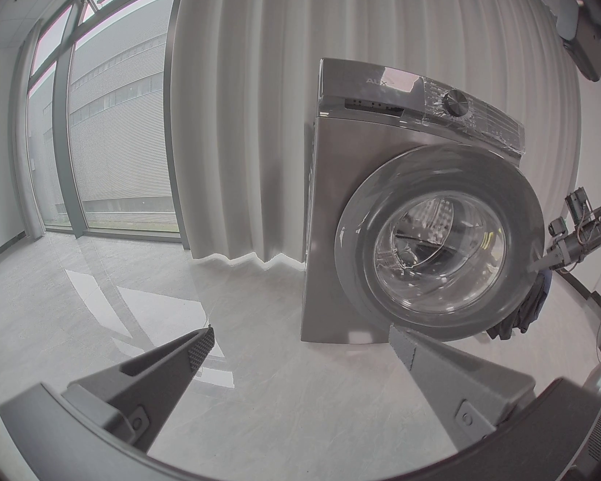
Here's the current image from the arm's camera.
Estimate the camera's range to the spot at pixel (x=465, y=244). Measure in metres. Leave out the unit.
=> 0.44
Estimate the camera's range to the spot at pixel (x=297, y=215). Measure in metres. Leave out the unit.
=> 0.95
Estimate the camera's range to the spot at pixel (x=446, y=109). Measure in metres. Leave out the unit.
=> 0.28
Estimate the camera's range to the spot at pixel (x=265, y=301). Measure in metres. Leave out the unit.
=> 0.85
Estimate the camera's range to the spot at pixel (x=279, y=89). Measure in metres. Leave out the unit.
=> 0.70
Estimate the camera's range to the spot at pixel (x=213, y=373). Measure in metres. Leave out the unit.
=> 0.52
